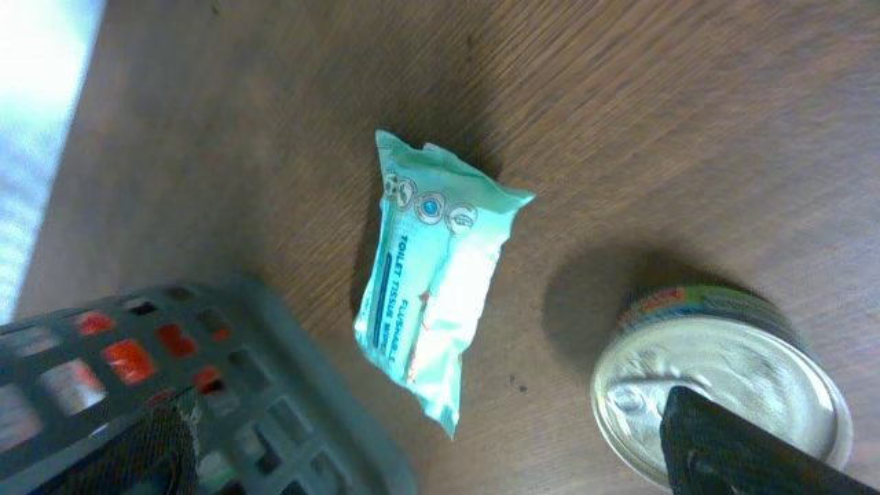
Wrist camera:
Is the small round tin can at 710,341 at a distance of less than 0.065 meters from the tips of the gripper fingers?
no
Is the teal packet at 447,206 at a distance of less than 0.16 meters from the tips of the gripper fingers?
yes
